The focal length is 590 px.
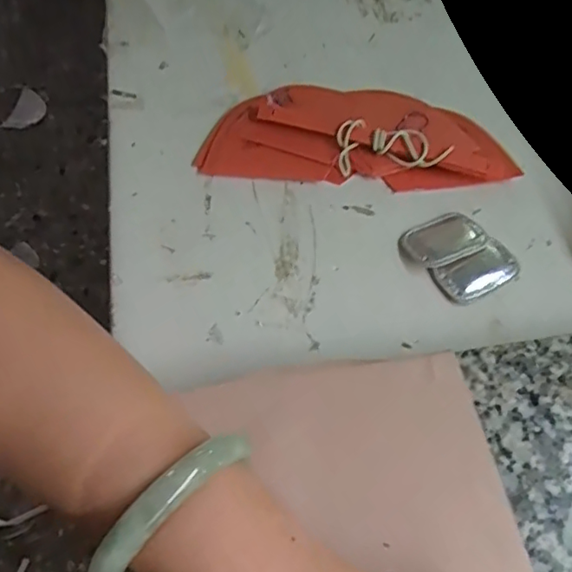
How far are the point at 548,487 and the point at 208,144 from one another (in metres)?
0.274

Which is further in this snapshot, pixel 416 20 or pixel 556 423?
pixel 416 20

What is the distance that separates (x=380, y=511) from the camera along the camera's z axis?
0.250 m

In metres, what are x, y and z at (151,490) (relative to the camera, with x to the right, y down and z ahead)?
(-0.040, 0.060, 0.174)

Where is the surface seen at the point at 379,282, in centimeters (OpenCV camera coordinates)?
(5.3, -0.2, 33.9)

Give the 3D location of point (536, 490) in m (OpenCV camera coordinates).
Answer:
(0.111, 0.091, 0.261)

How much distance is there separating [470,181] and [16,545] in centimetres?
85.9

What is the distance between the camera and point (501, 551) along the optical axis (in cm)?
24.8

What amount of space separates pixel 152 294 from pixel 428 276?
157mm

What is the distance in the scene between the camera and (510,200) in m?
0.374

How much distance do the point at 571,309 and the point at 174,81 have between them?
0.971ft

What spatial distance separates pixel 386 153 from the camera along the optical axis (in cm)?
37.7

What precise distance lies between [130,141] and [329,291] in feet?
0.536

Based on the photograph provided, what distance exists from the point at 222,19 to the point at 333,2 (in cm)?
9.1

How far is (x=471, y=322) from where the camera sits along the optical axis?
0.331 m

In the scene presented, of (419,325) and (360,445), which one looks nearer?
(360,445)

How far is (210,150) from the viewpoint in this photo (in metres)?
0.379

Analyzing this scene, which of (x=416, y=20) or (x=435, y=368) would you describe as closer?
(x=435, y=368)

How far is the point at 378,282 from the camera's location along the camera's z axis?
0.339m

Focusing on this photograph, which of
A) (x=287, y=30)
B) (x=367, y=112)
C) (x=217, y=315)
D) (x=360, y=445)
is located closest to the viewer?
(x=360, y=445)

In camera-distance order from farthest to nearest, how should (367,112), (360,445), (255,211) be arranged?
(367,112) → (255,211) → (360,445)

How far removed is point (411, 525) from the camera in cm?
25.0

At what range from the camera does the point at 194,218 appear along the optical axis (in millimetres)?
353
